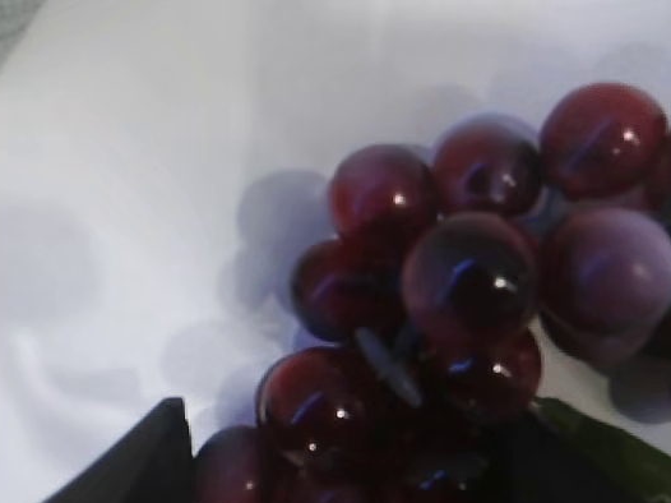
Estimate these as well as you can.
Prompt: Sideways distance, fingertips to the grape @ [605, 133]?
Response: About 3.9 cm to the right, I think.

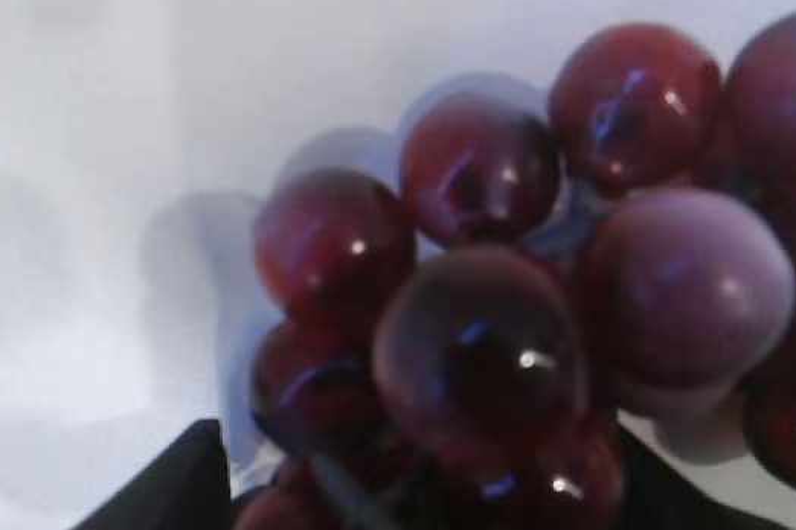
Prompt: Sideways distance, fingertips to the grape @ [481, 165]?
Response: About 1.0 cm to the right, I think.

